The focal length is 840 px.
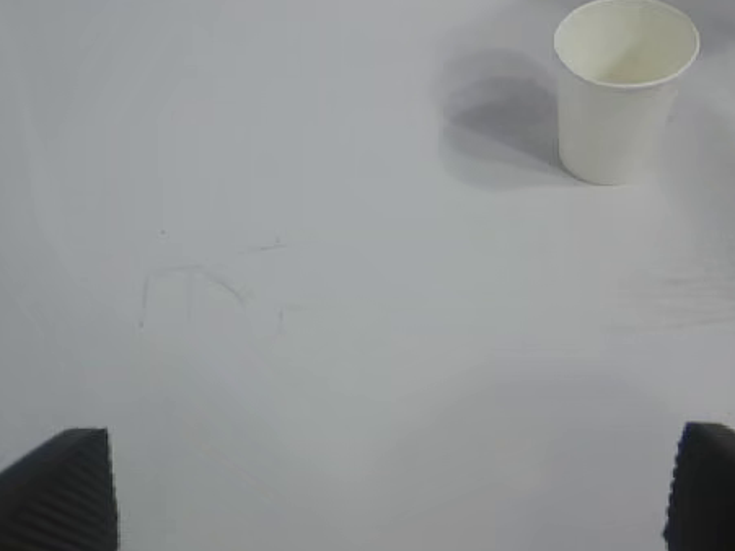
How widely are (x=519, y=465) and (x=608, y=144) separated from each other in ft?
0.598

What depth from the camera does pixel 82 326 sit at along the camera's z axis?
45.6cm

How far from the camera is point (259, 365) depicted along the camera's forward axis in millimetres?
428

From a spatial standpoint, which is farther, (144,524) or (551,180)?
(551,180)

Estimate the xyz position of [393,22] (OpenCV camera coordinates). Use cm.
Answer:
(1.9, -17.8, 59.5)

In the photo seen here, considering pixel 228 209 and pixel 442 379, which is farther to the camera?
pixel 228 209

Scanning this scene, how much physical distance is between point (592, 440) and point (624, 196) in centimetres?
15.7

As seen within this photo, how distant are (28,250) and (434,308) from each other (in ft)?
0.783

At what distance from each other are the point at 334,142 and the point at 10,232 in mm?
199

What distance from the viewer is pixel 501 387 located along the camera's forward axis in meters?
0.405

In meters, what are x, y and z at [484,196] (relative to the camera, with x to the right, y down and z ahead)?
(0.068, -0.046, 0.484)

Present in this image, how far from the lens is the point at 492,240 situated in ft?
1.517

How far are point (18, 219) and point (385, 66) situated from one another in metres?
0.250

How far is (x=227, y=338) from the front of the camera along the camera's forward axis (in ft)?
1.448

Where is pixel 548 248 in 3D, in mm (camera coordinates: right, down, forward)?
(99, -15, 455)

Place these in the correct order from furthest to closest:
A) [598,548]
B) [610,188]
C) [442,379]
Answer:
[610,188] → [442,379] → [598,548]

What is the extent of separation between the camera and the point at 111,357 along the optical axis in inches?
17.40

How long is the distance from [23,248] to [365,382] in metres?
0.224

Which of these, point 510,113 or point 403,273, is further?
point 510,113

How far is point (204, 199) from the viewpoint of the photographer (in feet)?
1.658

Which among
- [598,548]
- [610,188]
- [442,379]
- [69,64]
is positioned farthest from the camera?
[69,64]

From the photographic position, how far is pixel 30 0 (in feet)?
2.135

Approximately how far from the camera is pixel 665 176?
47.8 centimetres
